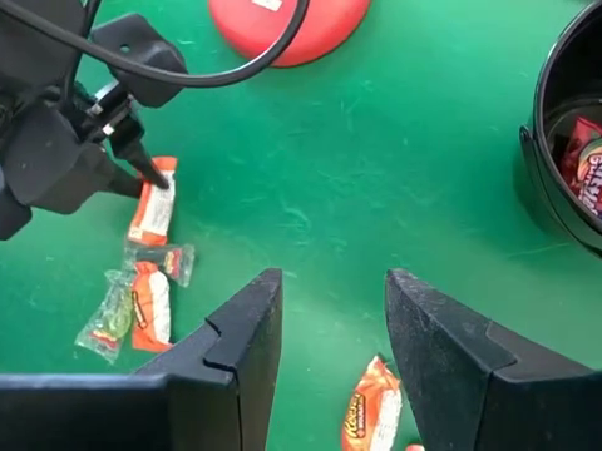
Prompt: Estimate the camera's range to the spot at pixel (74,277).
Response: 15.1 inches

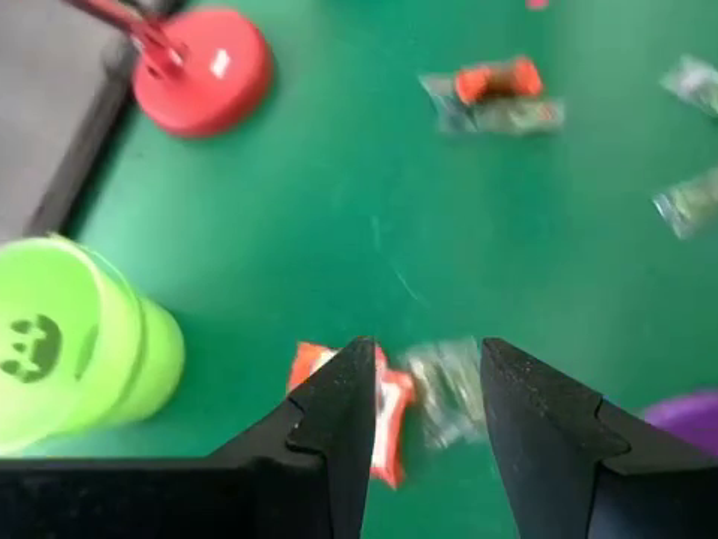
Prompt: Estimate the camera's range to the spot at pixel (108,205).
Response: 20.3 inches

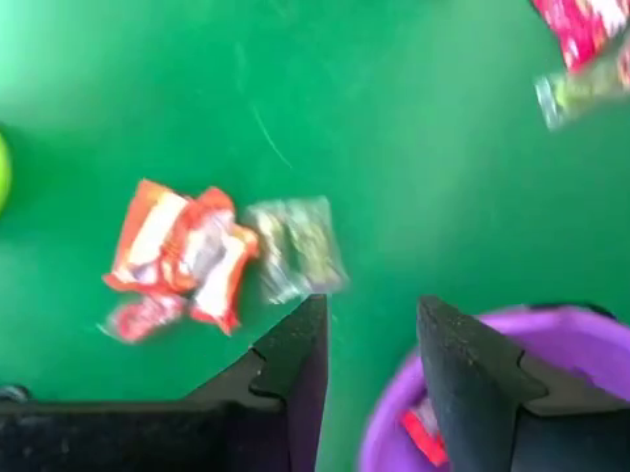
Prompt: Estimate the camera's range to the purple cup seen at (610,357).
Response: 7.5 inches

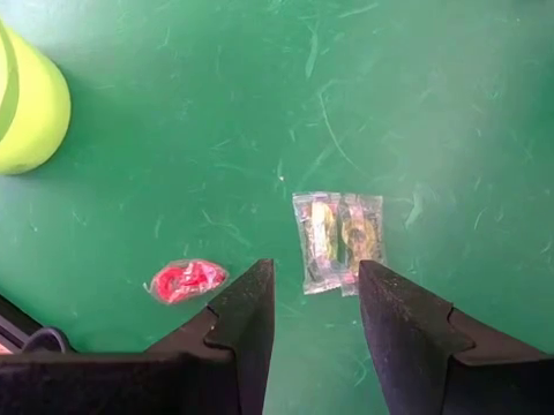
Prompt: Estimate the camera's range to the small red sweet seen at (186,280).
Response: 11.3 inches

